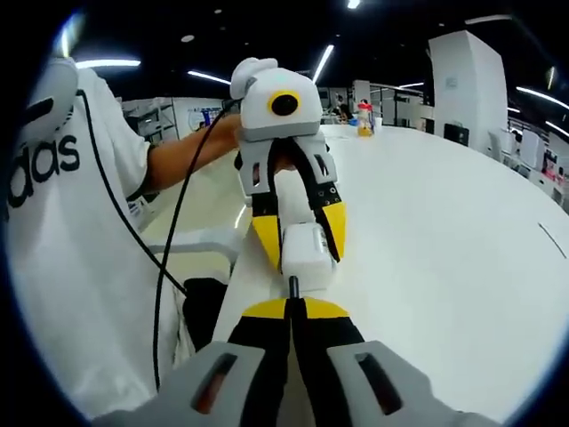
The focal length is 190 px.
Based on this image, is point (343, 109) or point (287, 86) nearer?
point (287, 86)

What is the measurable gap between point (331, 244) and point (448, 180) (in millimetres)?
365

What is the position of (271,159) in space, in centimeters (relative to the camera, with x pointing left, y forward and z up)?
(2.4, 18.4, 5.9)

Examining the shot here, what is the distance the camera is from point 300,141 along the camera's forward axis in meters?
0.183

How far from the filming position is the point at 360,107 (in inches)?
29.99

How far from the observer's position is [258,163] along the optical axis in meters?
0.174

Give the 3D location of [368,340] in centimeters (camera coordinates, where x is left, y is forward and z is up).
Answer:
(-4.9, 9.9, -8.1)

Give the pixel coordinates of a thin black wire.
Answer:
[164, 265]

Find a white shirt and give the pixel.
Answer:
[62,266]

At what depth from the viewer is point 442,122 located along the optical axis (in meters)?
2.145

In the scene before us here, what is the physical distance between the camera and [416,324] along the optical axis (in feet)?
0.324

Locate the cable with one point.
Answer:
(292,286)

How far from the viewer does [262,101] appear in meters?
0.138

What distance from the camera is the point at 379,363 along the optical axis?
0.151ft

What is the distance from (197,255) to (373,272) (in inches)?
13.57

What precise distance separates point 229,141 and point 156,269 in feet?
0.788

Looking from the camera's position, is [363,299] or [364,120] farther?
[364,120]

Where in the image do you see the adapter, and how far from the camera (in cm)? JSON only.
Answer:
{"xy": [307, 253], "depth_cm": 13.3}

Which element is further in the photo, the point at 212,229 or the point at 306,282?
the point at 212,229

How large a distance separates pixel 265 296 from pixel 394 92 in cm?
722.7

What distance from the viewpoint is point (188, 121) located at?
14.816 feet
